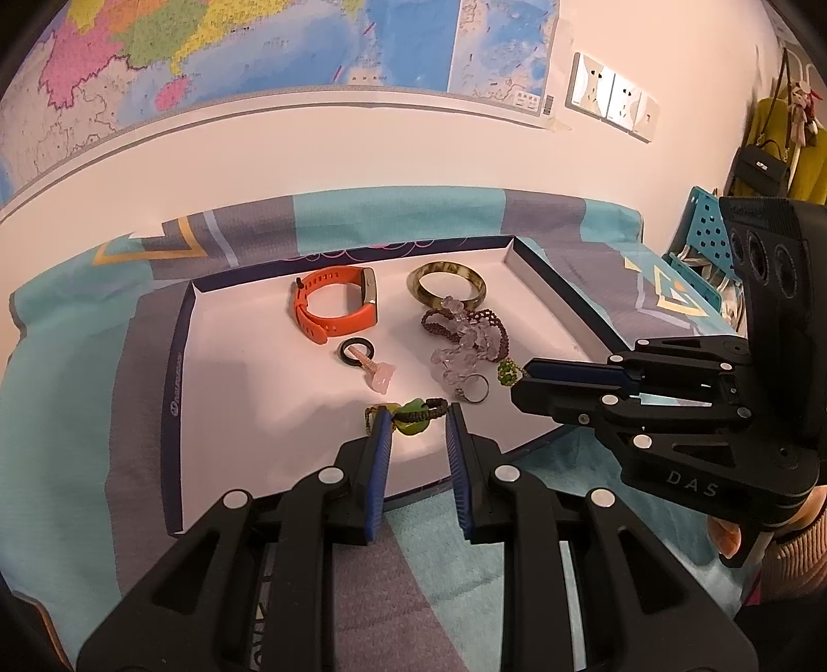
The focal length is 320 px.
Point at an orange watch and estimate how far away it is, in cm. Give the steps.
Location: (317, 327)
Endpoints: (295, 316), (376, 287)
Size in the image = √((376 − 295)² + (316 − 287)²) = 86 px
Actual size ≈ 5.8 cm
Distance = focal length × actual size ÷ size in the image = 320 × 5.8 ÷ 86 = 21.6 cm
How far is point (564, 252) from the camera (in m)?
0.345
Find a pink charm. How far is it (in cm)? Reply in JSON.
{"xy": [380, 371], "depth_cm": 18.8}
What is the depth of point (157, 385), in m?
0.160
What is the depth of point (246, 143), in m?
0.229
